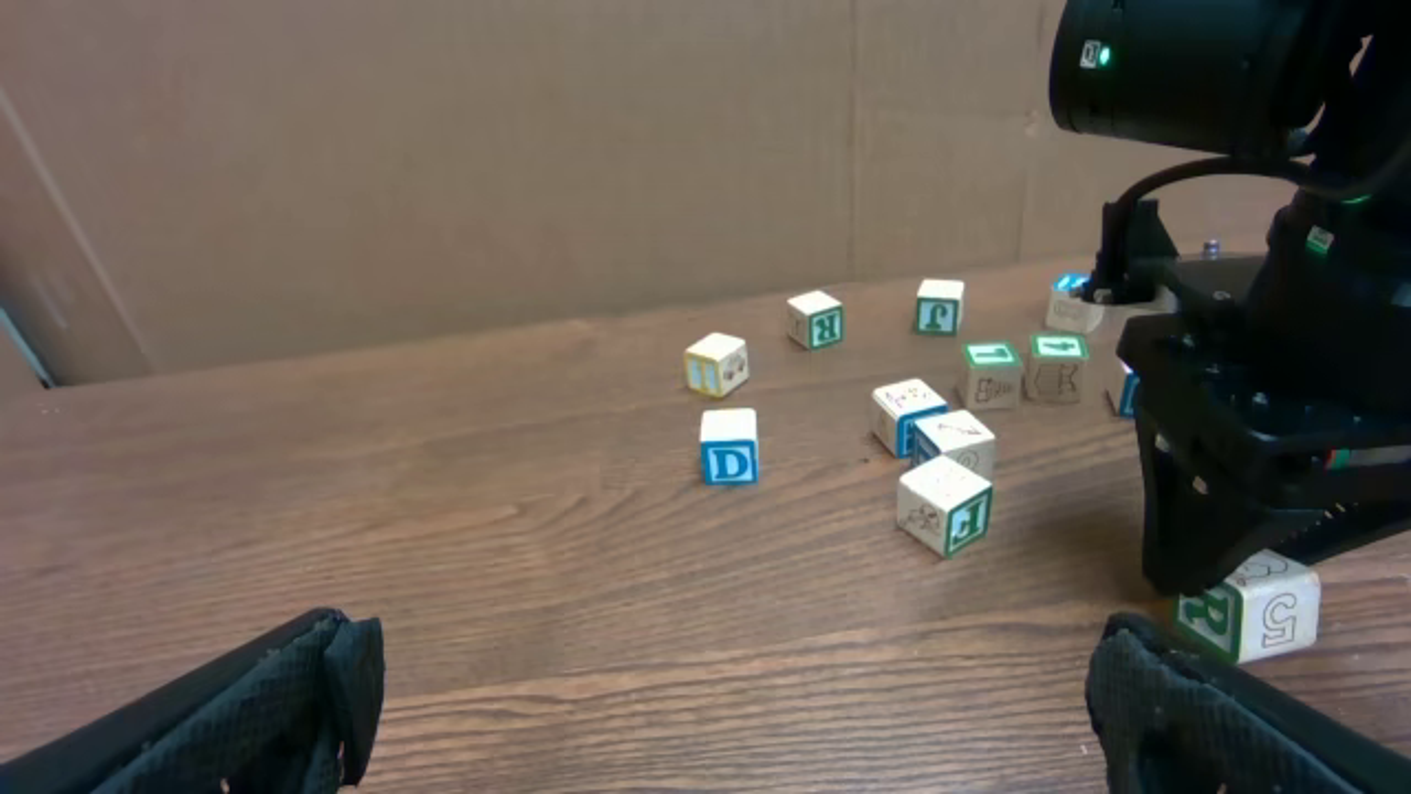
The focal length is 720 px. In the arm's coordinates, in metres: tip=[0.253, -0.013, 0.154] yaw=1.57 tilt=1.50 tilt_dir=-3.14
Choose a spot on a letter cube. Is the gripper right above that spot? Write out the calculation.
Letter cube: at (1251, 618)
Where the gripper would land: below the picture
Error right in the picture: about 0.175 m
Error up in the picture: about 0.106 m
Picture right, in the arm's axes = (cos(yaw), sin(yaw)) = (cos(1.57), sin(1.57)) = (0.001, 1.000)
Picture up, in the arm's axes = (-sin(yaw), cos(yaw)) = (-1.000, 0.001)
Move = error right * picture right + error up * picture up = 0.175 * (0.001, 1.000) + 0.106 * (-1.000, 0.001) = (-0.106, 0.175) m
Goal = tip + move = (0.253, -0.013) + (-0.106, 0.175) = (0.147, 0.162) m
Length of the move = sqrt((-0.106)^2 + 0.175^2) = 0.205 m
Lined up (within 0.02 m)? 0.205 >= 0.02, so no
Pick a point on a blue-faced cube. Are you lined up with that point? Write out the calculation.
Blue-faced cube: at (728, 426)
Where the gripper would land: below the picture
Error right in the picture: about -0.001 m
Error up in the picture: about 0.260 m
Picture right, in the arm's axes = (cos(yaw), sin(yaw)) = (cos(1.57), sin(1.57)) = (0.001, 1.000)
Picture up, in the arm's axes = (-sin(yaw), cos(yaw)) = (-1.000, 0.001)
Move = error right * picture right + error up * picture up = -0.001 * (0.001, 1.000) + 0.260 * (-1.000, 0.001) = (-0.260, -0.001) m
Goal = tip + move = (0.253, -0.013) + (-0.260, -0.001) = (-0.007, -0.014) m
Length of the move = sqrt((-0.260)^2 + (-0.001)^2) = 0.260 m
Lined up (within 0.02 m)? 0.260 >= 0.02, so no
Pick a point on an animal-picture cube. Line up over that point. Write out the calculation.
Animal-picture cube: at (816, 309)
Where the gripper would land: below the picture
Error right in the picture: about 0.065 m
Error up in the picture: about 0.406 m
Picture right, in the arm's axes = (cos(yaw), sin(yaw)) = (cos(1.57), sin(1.57)) = (0.001, 1.000)
Picture up, in the arm's axes = (-sin(yaw), cos(yaw)) = (-1.000, 0.001)
Move = error right * picture right + error up * picture up = 0.065 * (0.001, 1.000) + 0.406 * (-1.000, 0.001) = (-0.406, 0.065) m
Goal = tip + move = (0.253, -0.013) + (-0.406, 0.065) = (-0.153, 0.052) m
Length of the move = sqrt((-0.406)^2 + 0.065^2) = 0.411 m
Already lined up (within 0.02 m)? 0.411 >= 0.02, so no
